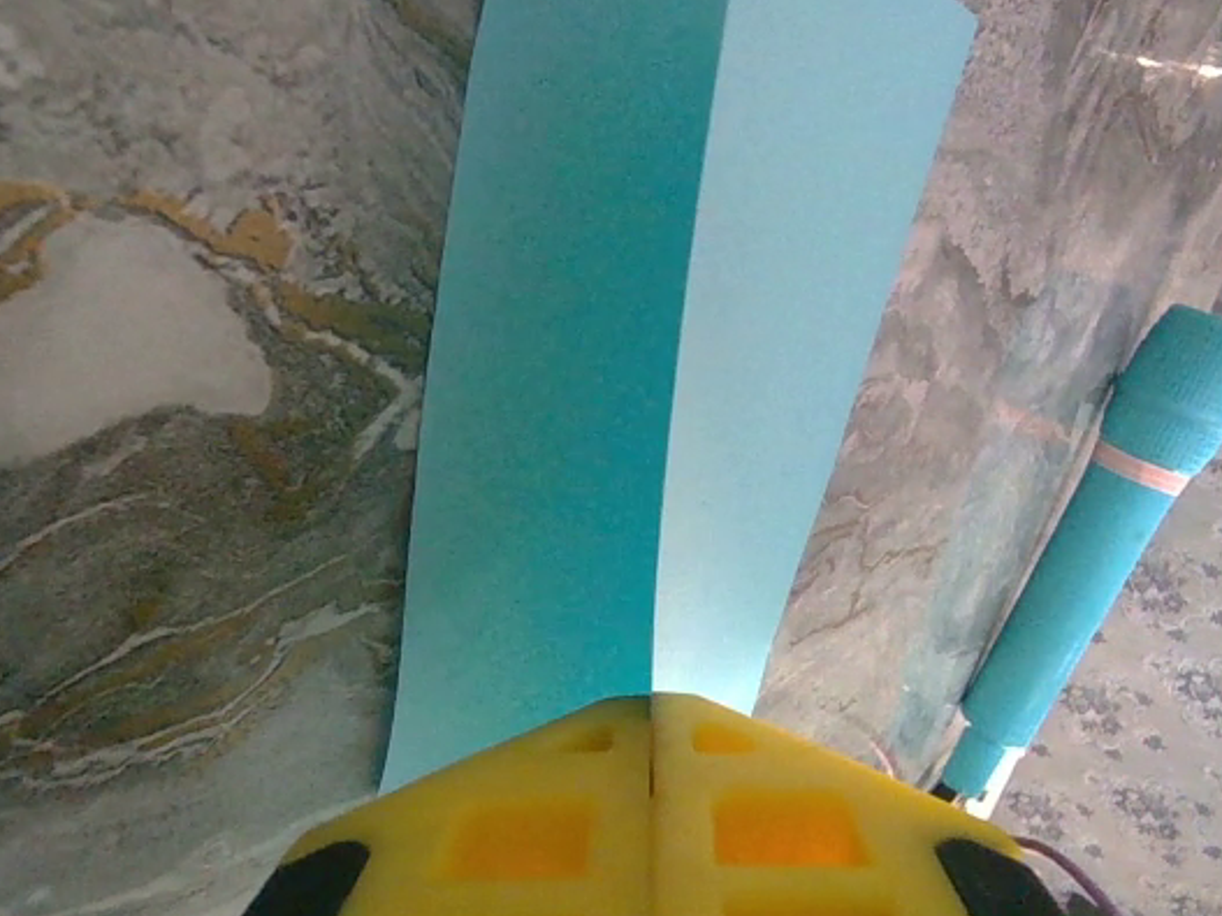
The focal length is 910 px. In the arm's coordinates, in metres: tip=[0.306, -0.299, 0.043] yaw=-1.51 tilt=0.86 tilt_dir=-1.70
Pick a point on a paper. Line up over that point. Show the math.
Paper: pixel (675, 235)
Spot straight below the gripper: (476, 618)
Error right in the picture ≈ 0.034 m
Error up in the picture ≈ 0.039 m
Picture right, in the arm's axes = (cos(yaw), sin(yaw)) = (cos(-1.51), sin(-1.51)) = (0.061, -0.998)
Picture up, in the arm's axes = (-sin(yaw), cos(yaw)) = (0.998, 0.061)
Move = error right × picture right + error up × picture up = 0.034 × (0.061, -0.998) + 0.039 × (0.998, 0.061) = (0.041, -0.032) m
Target = tip + move = (0.306, -0.299) + (0.041, -0.032) = (0.347, -0.331) m
Distance to move = √(0.041² + (-0.032)²) = 0.052 m
Lined up already (within 0.02 m)? 0.052 ≥ 0.02, so no
